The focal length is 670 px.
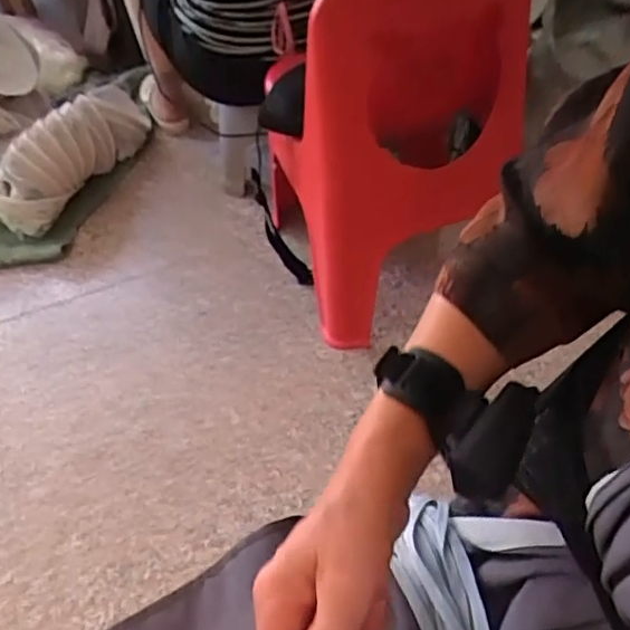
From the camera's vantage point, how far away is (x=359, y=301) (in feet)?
3.669

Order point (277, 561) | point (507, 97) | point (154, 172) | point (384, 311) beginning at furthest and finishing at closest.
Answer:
1. point (154, 172)
2. point (384, 311)
3. point (507, 97)
4. point (277, 561)

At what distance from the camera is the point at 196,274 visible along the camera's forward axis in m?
1.303

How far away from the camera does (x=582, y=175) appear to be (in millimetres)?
341

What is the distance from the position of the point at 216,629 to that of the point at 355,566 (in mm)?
121

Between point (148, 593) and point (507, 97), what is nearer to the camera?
point (148, 593)

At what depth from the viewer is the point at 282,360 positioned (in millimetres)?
1123

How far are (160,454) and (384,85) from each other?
2.067 feet

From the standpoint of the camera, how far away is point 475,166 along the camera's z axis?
101.5 cm

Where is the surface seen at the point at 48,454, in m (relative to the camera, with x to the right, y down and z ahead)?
(-0.410, 0.215, 1.034)

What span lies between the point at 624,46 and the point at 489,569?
110.5 cm

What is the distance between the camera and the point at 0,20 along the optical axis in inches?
63.93

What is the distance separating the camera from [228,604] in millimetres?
400

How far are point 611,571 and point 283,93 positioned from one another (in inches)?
32.38

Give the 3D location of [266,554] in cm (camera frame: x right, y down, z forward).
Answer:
(-3.1, 15.2, 41.8)

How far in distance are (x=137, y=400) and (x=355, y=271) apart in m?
0.415

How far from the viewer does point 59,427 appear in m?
1.074

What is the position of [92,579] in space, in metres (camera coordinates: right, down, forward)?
(-0.301, 0.357, 0.896)

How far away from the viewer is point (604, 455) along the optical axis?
317 mm

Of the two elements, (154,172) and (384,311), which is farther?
(154,172)

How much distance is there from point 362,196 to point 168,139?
0.783m

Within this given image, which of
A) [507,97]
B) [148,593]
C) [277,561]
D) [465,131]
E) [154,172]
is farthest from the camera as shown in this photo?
[154,172]

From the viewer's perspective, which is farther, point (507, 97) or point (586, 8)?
point (586, 8)
